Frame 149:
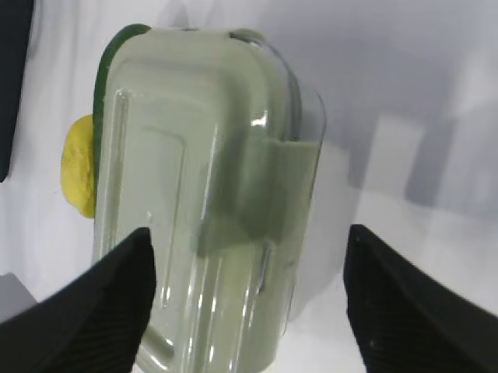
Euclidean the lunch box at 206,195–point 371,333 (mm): 65
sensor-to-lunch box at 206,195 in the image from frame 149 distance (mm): 130
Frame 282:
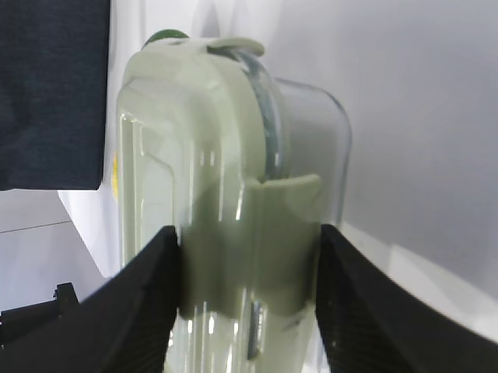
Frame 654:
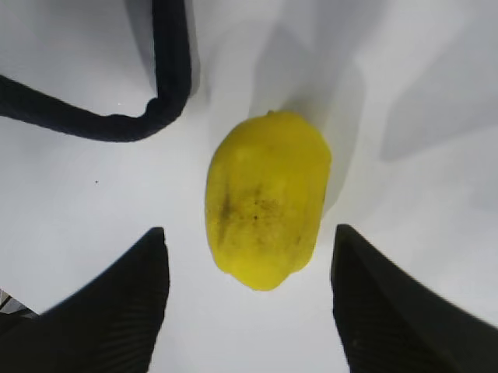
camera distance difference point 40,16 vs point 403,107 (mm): 48
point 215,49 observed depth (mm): 174
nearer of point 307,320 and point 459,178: point 459,178
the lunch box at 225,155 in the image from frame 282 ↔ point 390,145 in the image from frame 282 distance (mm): 54
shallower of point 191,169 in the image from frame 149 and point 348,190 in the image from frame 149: point 191,169 in the image from frame 149
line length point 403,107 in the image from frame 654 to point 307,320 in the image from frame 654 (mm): 118
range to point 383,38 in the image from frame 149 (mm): 146
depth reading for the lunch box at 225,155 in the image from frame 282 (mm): 89
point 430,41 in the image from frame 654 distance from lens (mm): 144
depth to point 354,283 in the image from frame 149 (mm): 107
